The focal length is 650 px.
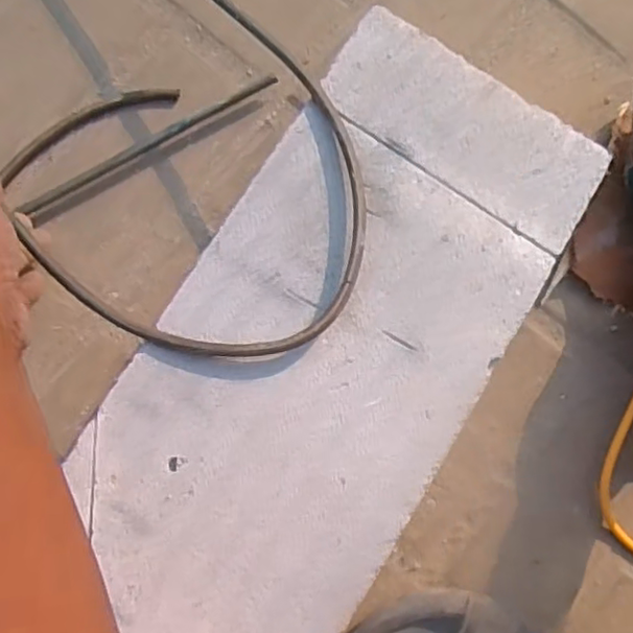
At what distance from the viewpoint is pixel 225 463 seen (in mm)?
410

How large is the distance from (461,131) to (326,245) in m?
0.122

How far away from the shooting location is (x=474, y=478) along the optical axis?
491 mm

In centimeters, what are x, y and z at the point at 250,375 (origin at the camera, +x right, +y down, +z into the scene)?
(-4.0, 3.9, 41.8)

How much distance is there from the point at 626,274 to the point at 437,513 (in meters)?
0.237

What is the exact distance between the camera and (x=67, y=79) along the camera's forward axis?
1.668 feet

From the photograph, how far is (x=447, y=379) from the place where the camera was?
0.423 meters

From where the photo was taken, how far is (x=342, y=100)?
44.3 centimetres

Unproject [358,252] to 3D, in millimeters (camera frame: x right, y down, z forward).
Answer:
(29, -40, 416)

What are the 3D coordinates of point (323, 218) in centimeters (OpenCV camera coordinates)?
(0.7, -6.3, 43.3)

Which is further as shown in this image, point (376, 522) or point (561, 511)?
point (561, 511)

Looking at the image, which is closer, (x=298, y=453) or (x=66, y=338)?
(x=298, y=453)

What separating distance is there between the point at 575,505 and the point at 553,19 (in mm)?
389

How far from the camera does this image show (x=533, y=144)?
1.454 feet

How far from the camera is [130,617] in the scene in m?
0.391

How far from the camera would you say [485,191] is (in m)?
0.439

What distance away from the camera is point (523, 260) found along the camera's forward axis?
1.423 feet

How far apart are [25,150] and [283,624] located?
37.4 centimetres

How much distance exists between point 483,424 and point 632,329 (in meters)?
0.140

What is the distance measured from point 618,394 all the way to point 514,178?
19.4cm

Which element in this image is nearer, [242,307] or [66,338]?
[242,307]
